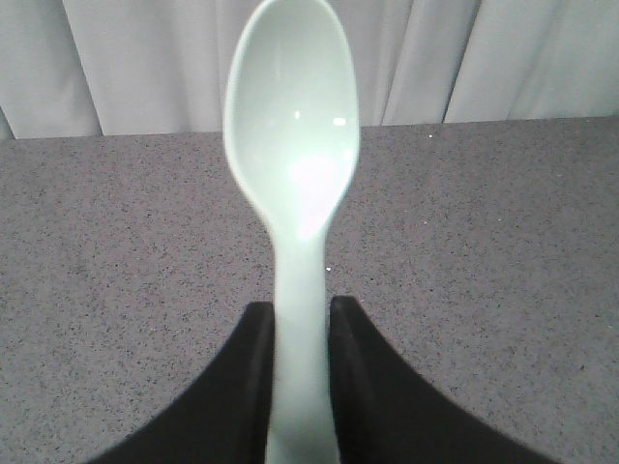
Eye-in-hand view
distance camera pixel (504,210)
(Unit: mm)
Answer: 591
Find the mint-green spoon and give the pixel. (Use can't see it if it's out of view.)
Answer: (296,145)
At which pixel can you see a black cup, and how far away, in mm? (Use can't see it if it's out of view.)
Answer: can't see it
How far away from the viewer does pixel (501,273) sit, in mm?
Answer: 524
